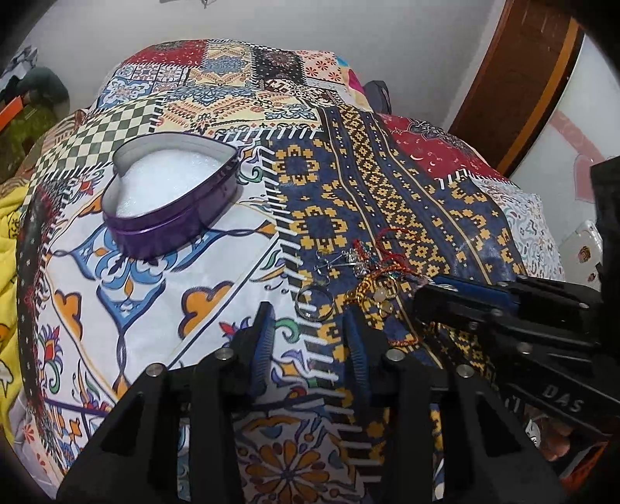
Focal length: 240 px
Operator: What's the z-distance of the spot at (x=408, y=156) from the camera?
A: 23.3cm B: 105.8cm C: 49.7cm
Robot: A
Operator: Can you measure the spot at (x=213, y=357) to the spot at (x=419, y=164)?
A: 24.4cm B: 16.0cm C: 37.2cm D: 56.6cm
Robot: A
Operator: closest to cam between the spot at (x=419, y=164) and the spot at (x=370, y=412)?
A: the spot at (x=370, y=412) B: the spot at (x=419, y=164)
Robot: A
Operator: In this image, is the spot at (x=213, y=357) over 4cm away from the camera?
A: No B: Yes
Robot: B
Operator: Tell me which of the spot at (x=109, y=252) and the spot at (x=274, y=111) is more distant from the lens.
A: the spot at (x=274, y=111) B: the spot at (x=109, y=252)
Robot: A
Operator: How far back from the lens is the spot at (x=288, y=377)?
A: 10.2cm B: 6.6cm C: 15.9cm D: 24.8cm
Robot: A
